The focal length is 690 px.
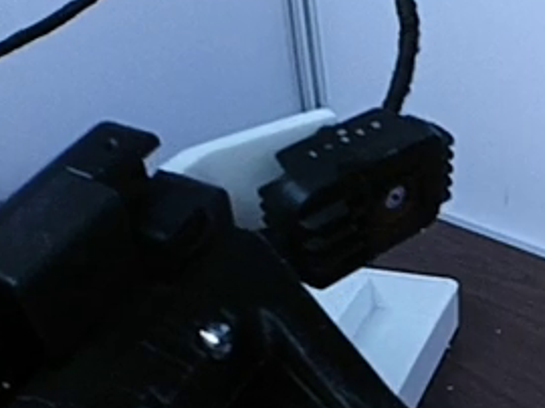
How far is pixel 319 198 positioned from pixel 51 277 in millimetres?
78

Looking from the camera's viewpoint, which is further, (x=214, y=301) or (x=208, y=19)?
(x=208, y=19)

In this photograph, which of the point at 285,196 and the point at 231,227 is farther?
the point at 285,196

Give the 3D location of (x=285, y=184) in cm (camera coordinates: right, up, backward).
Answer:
(0.3, 0.5, -17.4)

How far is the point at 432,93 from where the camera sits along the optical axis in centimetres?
75.6

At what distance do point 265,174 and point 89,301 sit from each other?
74 millimetres

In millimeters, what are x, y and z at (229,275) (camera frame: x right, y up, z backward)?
(-9, -14, -134)

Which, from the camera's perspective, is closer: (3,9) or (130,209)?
(130,209)

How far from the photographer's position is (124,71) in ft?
2.550

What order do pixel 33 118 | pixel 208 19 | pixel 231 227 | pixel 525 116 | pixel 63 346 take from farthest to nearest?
pixel 208 19, pixel 33 118, pixel 525 116, pixel 231 227, pixel 63 346

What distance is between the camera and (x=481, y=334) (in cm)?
55.6

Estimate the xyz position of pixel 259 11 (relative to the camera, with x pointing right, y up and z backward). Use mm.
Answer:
(-21, 249, -867)

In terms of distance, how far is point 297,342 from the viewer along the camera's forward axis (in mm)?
128

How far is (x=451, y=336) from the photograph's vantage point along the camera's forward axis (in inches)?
21.49

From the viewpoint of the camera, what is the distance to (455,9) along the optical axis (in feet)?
2.262

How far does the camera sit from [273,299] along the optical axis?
132mm

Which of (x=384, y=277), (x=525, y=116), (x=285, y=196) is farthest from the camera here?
(x=525, y=116)

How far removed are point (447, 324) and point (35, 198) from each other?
0.467 metres

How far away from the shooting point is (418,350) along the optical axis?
1.610 feet

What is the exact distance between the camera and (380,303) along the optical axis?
609 mm

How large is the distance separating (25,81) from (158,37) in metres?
0.168

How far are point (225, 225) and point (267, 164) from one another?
4.4 cm

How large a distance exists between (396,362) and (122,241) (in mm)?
449
